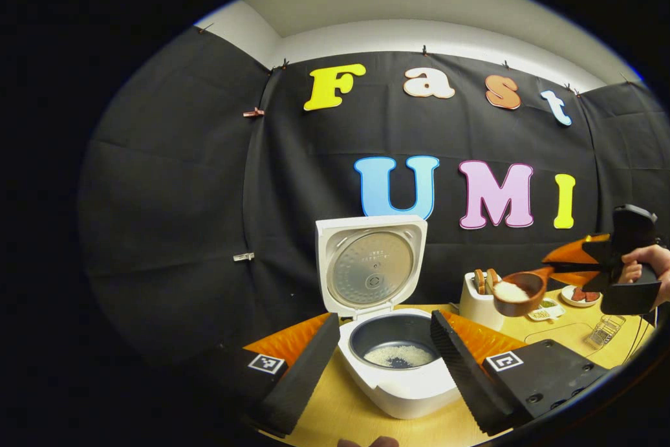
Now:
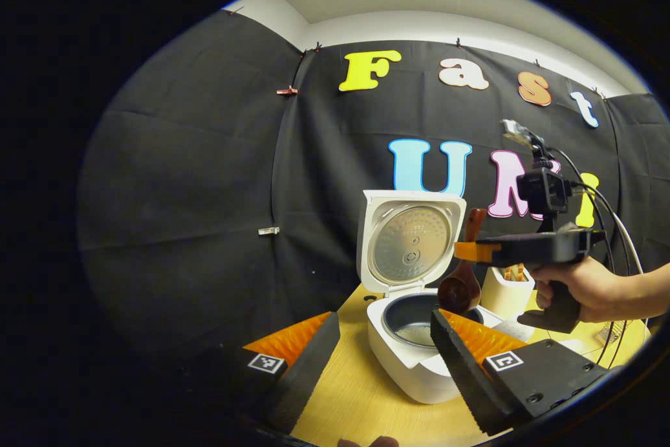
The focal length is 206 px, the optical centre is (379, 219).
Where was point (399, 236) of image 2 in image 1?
[358, 263]
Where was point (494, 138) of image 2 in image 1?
[462, 148]
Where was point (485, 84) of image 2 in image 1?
[451, 92]
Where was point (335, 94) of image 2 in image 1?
[301, 114]
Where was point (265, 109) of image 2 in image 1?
[232, 133]
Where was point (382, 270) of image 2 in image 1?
[346, 295]
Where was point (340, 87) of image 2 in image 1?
[305, 106]
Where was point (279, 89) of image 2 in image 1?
[245, 111]
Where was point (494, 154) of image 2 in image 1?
[462, 165]
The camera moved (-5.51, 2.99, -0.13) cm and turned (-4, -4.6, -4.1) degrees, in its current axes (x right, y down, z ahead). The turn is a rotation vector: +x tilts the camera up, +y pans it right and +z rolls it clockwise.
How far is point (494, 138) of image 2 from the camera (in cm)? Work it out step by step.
Same point in image 1: (462, 148)
Lens distortion: too large to triangulate
Depth: about 69.6 cm
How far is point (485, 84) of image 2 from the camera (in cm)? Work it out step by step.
Same point in image 1: (451, 92)
Lens distortion: too large to triangulate
Depth: about 65.1 cm
